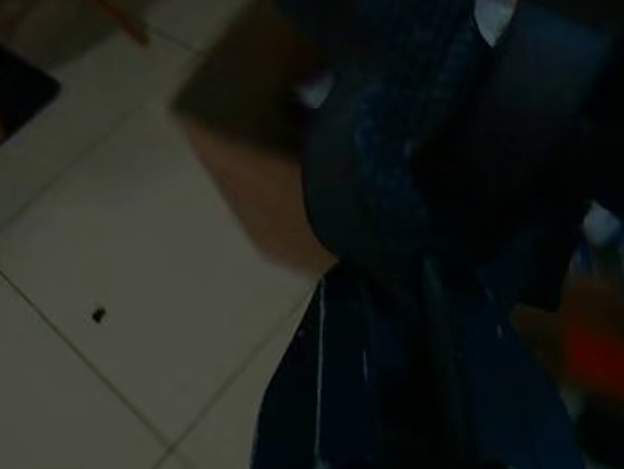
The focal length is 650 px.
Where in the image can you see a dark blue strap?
(420, 123)

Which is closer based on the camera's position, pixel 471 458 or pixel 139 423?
pixel 471 458

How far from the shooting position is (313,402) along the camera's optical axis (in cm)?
7.4

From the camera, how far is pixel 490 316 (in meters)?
0.081

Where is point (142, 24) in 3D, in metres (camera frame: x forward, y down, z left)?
(1.188, -0.391, 0.315)

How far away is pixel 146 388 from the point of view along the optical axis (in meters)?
0.842

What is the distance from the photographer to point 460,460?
0.068 metres

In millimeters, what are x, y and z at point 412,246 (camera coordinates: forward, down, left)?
(88, 2, -14)

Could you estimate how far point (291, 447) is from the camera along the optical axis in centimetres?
7.0

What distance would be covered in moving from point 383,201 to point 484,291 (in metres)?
0.017

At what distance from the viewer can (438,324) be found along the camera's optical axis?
0.080m

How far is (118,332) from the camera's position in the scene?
0.882m

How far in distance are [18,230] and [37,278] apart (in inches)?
3.92

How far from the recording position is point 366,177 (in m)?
0.085

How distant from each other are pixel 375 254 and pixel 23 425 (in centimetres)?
89.5

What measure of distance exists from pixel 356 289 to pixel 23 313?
0.947 metres

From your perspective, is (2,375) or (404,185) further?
(2,375)

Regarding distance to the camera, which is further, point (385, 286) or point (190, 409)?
point (190, 409)
